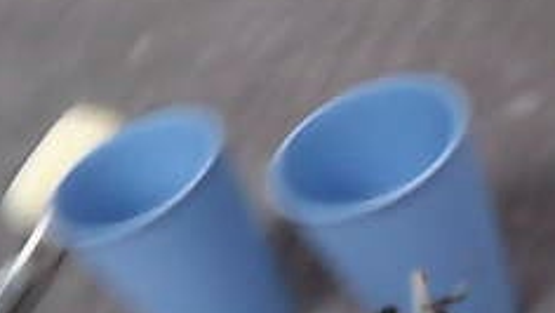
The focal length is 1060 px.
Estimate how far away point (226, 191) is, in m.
0.455
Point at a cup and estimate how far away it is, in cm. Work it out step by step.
Pixel: (158, 234)
Edge pixels: (99, 279), (253, 219)
Size in the image = √((253 - 99)² + (279 - 219)²) = 165 px
True size ≈ 6.9 cm
Depth = focal length · true size / size in the image = 1060 · 6.9 / 165 = 44.3 cm
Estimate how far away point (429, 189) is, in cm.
38.6
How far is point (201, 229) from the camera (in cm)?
44.3
